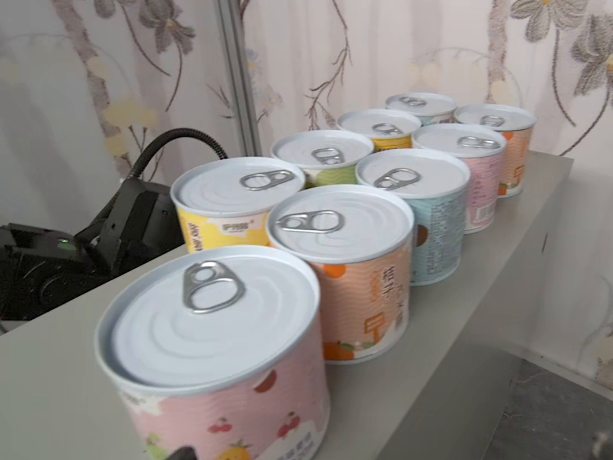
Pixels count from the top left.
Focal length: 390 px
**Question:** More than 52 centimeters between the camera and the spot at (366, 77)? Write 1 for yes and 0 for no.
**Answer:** 1

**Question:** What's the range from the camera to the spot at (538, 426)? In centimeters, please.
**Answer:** 50 centimeters

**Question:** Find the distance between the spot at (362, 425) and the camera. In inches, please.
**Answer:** 7 inches

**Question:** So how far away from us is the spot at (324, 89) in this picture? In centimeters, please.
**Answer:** 77 centimeters

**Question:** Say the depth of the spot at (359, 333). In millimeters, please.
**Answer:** 191 millimeters

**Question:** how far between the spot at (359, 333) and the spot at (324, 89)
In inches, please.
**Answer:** 26 inches

